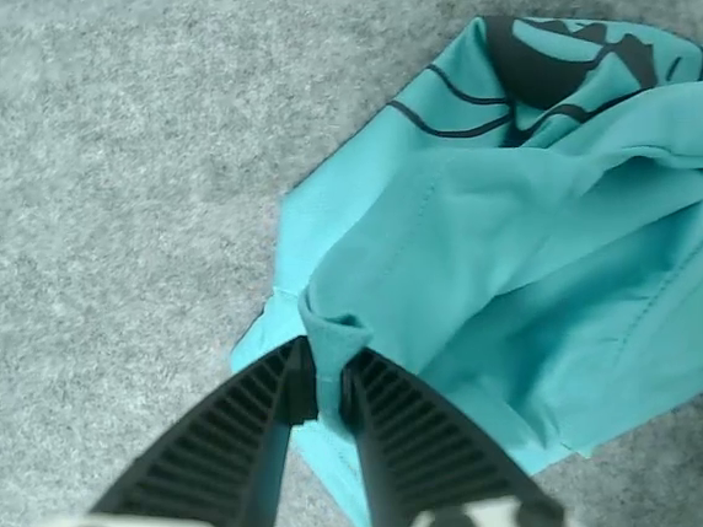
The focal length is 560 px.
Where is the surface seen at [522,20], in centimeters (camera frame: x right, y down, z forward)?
(5.9, -8.4, 19.4)

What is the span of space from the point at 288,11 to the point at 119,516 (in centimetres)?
17.5

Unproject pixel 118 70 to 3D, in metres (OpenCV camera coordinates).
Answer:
(-0.087, -0.072, 0.208)

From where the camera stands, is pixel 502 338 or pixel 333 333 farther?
pixel 502 338

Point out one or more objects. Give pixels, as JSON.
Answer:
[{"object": "teal shirt", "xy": [541, 243]}]

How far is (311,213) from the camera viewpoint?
0.213 m

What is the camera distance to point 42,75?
0.209m

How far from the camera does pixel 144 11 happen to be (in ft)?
0.666

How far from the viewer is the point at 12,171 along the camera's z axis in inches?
8.66

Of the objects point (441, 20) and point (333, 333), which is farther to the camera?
point (441, 20)

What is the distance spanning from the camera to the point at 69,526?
0.073 metres

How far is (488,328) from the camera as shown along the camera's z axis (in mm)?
187

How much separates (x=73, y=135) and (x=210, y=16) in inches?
2.78

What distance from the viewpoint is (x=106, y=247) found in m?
0.230

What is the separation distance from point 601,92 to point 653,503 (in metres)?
0.193

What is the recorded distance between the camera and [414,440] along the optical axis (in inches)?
3.81

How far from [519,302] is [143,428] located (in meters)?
0.179
